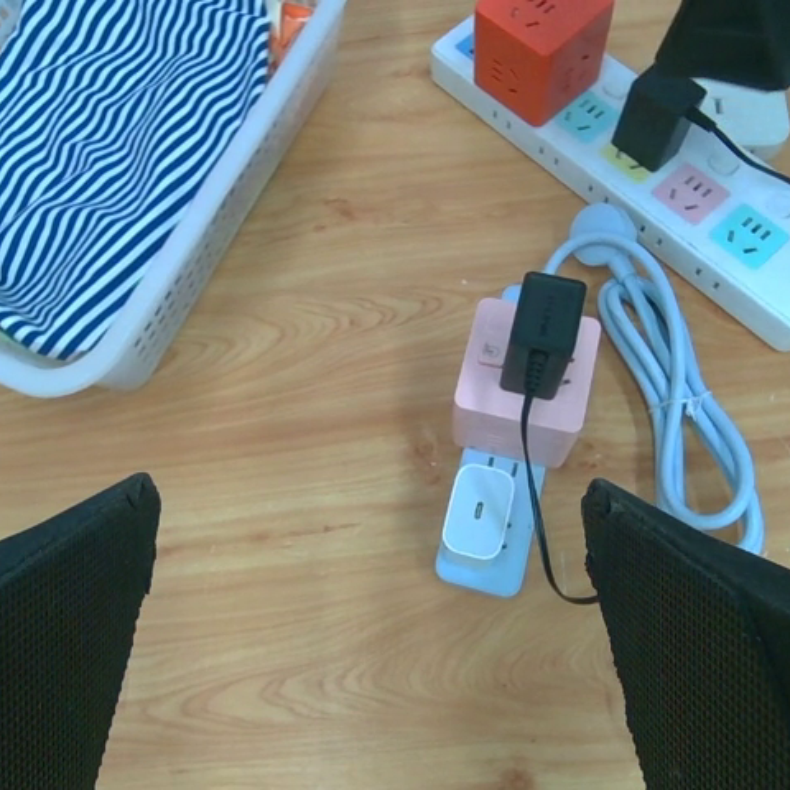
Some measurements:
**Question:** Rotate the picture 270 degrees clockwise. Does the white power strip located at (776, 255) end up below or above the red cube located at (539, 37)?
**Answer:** Above.

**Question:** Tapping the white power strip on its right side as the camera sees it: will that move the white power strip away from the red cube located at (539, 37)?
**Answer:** No.

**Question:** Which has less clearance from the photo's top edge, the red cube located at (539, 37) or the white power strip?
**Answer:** The red cube.

